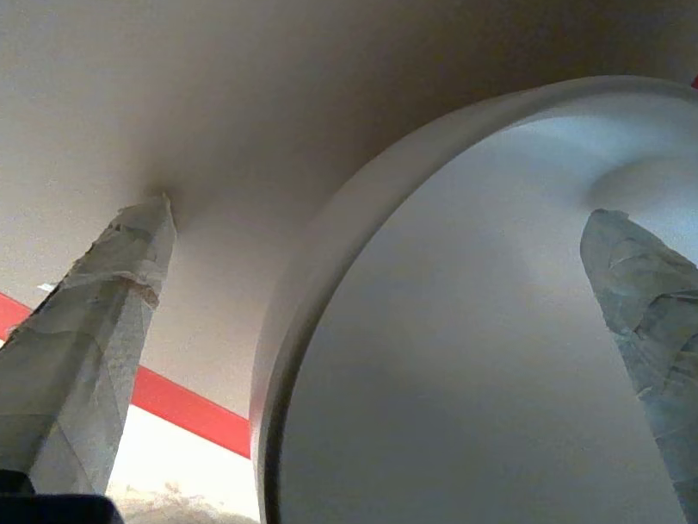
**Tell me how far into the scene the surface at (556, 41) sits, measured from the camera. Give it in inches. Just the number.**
5.7

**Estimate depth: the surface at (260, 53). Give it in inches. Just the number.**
4.7

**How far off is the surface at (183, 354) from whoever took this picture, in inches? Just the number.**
5.2

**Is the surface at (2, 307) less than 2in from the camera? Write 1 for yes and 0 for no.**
0

